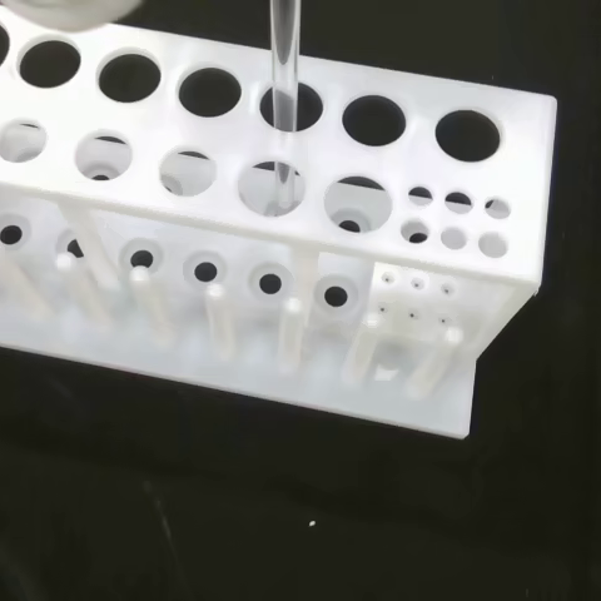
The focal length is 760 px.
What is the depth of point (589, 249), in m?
0.34
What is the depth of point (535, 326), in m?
0.33
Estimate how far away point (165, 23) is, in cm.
38.3
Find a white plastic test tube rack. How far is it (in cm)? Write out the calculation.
Location: (356, 301)
Opposite edges: (172, 378), (226, 46)
Size in pixels = sqrt((226 - 172)^2 + (378 - 46)^2) = 336 px
Physical size: about 13.1 cm
Distance from the camera = focal length * physical size / size in pixels = 760 * 13.1 / 336 = 29.6 cm
